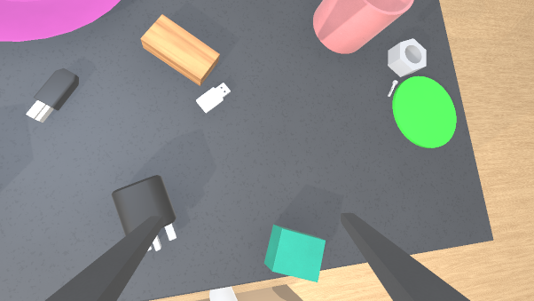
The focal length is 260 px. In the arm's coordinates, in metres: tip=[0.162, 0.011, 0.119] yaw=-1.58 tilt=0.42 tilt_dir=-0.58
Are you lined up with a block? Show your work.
Block: at (294, 253)
Where the gripper would land: (221, 203)
Offset right in the image ≈ 0.062 m
Offset up in the image ≈ -0.044 m
Image right, in the arm's axes = (cos(yaw), sin(yaw)) = (cos(-1.58), sin(-1.58)) = (-0.009, -1.000)
Image up, in the arm's axes = (-sin(yaw), cos(yaw)) = (1.000, -0.009)
Move = offset right × image right + offset up × image up = 0.062 × (-0.009, -1.000) + (-0.044) × (1.000, -0.009) = (-0.045, -0.062) m
Goal = tip + move = (0.162, 0.011) + (-0.045, -0.062) = (0.117, -0.051) m
Distance to move = √((-0.045)² + (-0.062)²) = 0.077 m
Lined up (within 0.02 m)? 0.077 ≥ 0.02, so no
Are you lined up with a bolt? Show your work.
Bolt: at (392, 88)
Where the gripper would land: (221, 203)
Offset right in the image ≈ 0.211 m
Offset up in the image ≈ 0.133 m
Image right, in the arm's axes = (cos(yaw), sin(yaw)) = (cos(-1.58), sin(-1.58)) = (-0.009, -1.000)
Image up, in the arm's axes = (-sin(yaw), cos(yaw)) = (1.000, -0.009)
Move = offset right × image right + offset up × image up = 0.211 × (-0.009, -1.000) + 0.133 × (1.000, -0.009) = (0.131, -0.212) m
Goal = tip + move = (0.162, 0.011) + (0.131, -0.212) = (0.293, -0.201) m
Distance to move = √(0.131² + (-0.212)²) = 0.249 m
Lined up (within 0.02 m)? 0.249 ≥ 0.02, so no
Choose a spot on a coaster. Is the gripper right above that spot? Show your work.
Coaster: at (424, 112)
Where the gripper would land: (221, 203)
Offset right in the image ≈ 0.255 m
Offset up in the image ≈ 0.104 m
Image right, in the arm's axes = (cos(yaw), sin(yaw)) = (cos(-1.58), sin(-1.58)) = (-0.009, -1.000)
Image up, in the arm's axes = (-sin(yaw), cos(yaw)) = (1.000, -0.009)
Move = offset right × image right + offset up × image up = 0.255 × (-0.009, -1.000) + 0.104 × (1.000, -0.009) = (0.102, -0.256) m
Goal = tip + move = (0.162, 0.011) + (0.102, -0.256) = (0.264, -0.245) m
Distance to move = √(0.102² + (-0.256)²) = 0.276 m
Lined up (within 0.02 m)? 0.276 ≥ 0.02, so no
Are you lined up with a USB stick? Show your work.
USB stick: at (213, 97)
Where the gripper would land: (221, 203)
Offset right in the image ≈ -0.011 m
Offset up in the image ≈ 0.105 m
Image right, in the arm's axes = (cos(yaw), sin(yaw)) = (cos(-1.58), sin(-1.58)) = (-0.009, -1.000)
Image up, in the arm's axes = (-sin(yaw), cos(yaw)) = (1.000, -0.009)
Move = offset right × image right + offset up × image up = -0.011 × (-0.009, -1.000) + 0.105 × (1.000, -0.009) = (0.105, 0.010) m
Goal = tip + move = (0.162, 0.011) + (0.105, 0.010) = (0.267, 0.021) m
Distance to move = √(0.105² + 0.010²) = 0.105 m
Lined up (within 0.02 m)? 0.105 ≥ 0.02, so no
